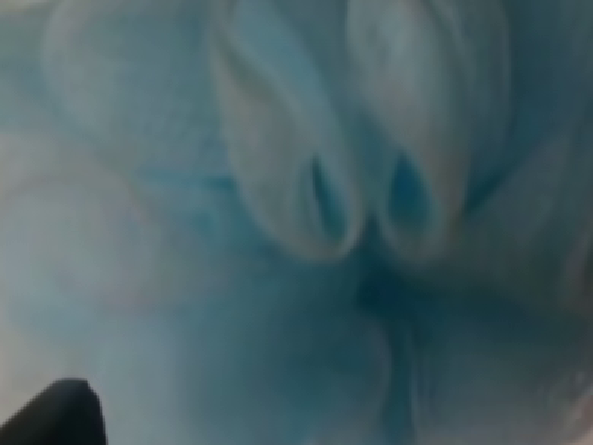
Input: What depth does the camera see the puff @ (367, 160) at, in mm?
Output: 147 mm.
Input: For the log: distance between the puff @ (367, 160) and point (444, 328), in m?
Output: 0.03 m.
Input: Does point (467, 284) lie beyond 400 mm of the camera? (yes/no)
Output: No.
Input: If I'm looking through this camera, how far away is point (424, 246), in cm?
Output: 15 cm.
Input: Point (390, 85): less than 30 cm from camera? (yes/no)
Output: Yes.
